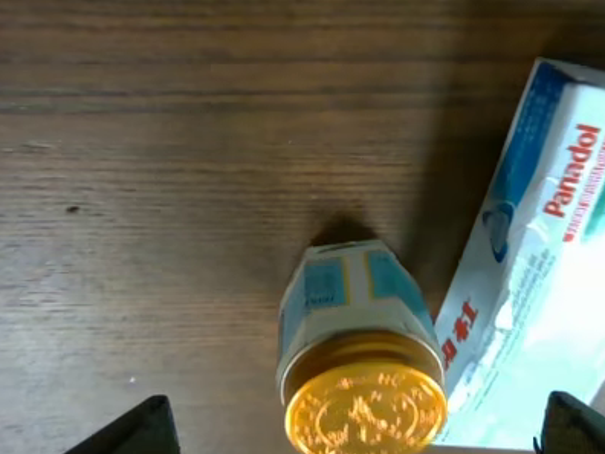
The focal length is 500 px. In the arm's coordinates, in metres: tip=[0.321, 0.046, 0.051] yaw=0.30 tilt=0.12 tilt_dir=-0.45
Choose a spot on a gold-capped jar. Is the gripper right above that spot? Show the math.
Gold-capped jar: pixel (359, 367)
Spot straight below the gripper: (357, 398)
Offset right in the image ~ 0.000 m
Offset up in the image ~ 0.007 m
Image right, in the arm's axes = (cos(yaw), sin(yaw)) = (cos(0.30), sin(0.30)) = (0.955, 0.296)
Image up, in the arm's axes = (-sin(yaw), cos(yaw)) = (-0.296, 0.955)
Move = offset right * image right + offset up * image up = 0.000 * (0.955, 0.296) + 0.007 * (-0.296, 0.955) = (-0.002, 0.007) m
Target = tip + move = (0.321, 0.046) + (-0.002, 0.007) = (0.319, 0.053) m
Distance to move = sqrt((-0.002)**2 + 0.007**2) = 0.007 m
Lined up (within 0.02 m)? 0.007 < 0.02, so yes
